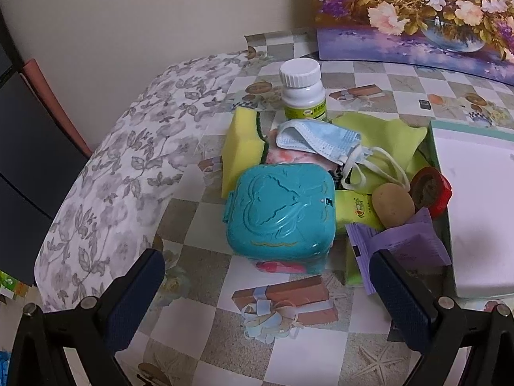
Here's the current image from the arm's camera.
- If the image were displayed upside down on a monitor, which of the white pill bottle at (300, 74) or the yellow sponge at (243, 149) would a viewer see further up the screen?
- the yellow sponge
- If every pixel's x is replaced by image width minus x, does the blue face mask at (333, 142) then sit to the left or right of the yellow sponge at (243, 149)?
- left
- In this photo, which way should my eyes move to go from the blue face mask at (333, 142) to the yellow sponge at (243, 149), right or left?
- left
